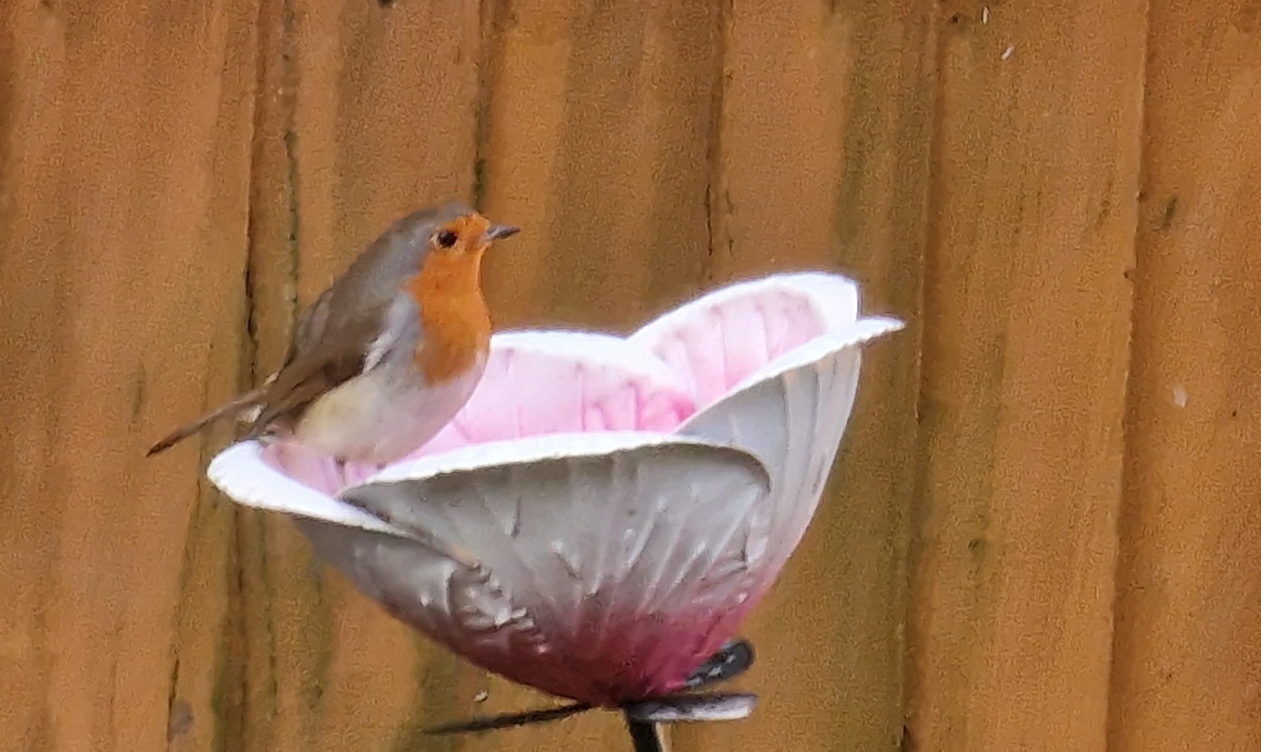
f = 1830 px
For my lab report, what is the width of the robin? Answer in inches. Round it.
approx. 2 inches

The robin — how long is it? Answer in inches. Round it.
approx. 5 inches

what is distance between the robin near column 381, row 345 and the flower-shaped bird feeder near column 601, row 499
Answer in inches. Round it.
approx. 4 inches

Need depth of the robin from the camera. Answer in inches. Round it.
approx. 23 inches

